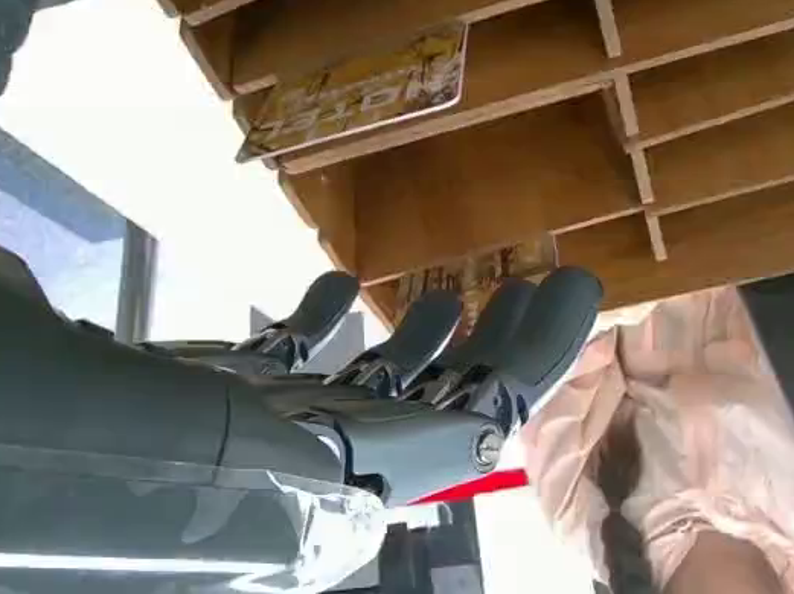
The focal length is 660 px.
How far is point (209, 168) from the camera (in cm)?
37.7
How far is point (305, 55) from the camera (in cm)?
17.8
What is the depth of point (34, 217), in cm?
173.4
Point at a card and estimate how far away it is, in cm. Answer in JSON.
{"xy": [358, 95], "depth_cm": 15.7}
